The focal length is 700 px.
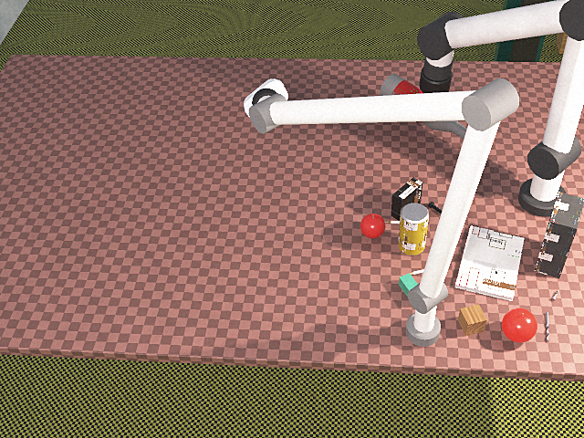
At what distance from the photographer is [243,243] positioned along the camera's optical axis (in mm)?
1735

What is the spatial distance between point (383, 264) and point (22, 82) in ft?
4.428

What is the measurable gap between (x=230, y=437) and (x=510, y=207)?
4.023 ft

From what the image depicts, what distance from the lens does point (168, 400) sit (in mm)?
2454

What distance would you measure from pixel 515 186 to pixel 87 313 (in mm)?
1117

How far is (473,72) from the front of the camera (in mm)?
2163

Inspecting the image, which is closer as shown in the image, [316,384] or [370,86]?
[370,86]

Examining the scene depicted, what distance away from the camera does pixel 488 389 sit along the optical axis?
239.9cm

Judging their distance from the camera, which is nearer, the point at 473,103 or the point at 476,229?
the point at 473,103

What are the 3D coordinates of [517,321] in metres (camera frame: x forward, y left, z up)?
(1.449, -0.476, -0.216)

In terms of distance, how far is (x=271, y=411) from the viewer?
239.6 centimetres

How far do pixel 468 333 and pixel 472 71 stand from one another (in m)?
0.990

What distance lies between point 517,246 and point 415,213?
275 millimetres

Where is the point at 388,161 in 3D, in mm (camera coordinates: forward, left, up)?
(1905, -265, 157)

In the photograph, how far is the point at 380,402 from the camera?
239.2 cm

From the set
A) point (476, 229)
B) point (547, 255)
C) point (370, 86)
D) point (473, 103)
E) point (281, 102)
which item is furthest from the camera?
point (370, 86)

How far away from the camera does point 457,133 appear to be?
6.098 ft

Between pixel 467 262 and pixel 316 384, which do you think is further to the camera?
pixel 316 384

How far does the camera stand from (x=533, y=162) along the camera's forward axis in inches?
65.06

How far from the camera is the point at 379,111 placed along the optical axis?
1.116 meters

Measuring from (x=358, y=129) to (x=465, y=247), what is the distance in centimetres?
52.8

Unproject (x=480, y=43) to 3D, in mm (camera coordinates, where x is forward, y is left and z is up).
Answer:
(1599, -437, 408)

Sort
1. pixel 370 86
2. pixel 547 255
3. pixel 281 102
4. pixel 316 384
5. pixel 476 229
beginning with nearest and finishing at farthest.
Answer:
1. pixel 281 102
2. pixel 547 255
3. pixel 476 229
4. pixel 370 86
5. pixel 316 384
